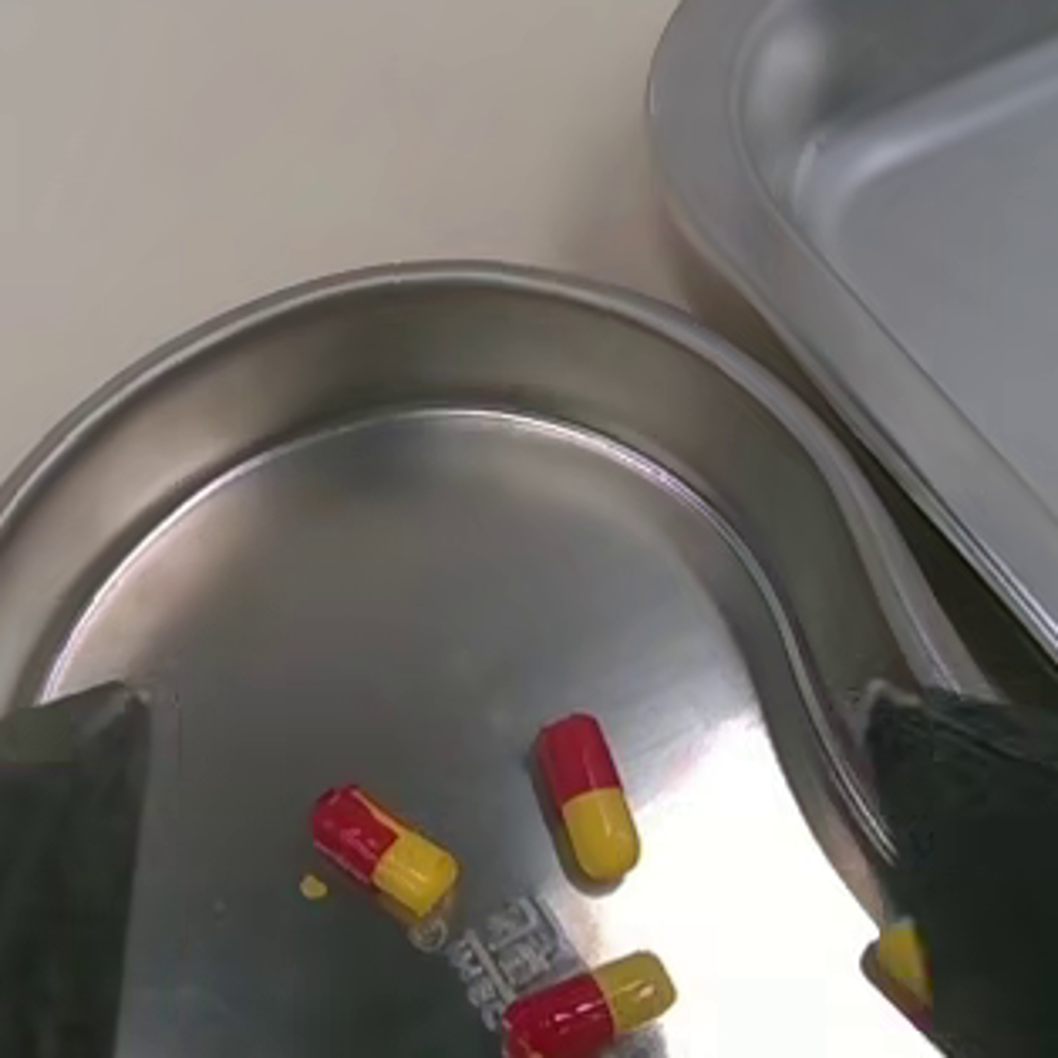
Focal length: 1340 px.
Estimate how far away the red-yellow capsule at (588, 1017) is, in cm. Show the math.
True size: about 1.8 cm
Endpoints: (511, 1047), (671, 985)
Size in the image = sqrt((671 - 511)^2 + (1047 - 985)^2) = 172 px
Depth = focal length * true size / size in the image = 1340 * 1.8 / 172 = 14.0 cm
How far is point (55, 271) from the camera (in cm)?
19.8
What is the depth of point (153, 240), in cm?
19.9
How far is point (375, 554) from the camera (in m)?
0.165
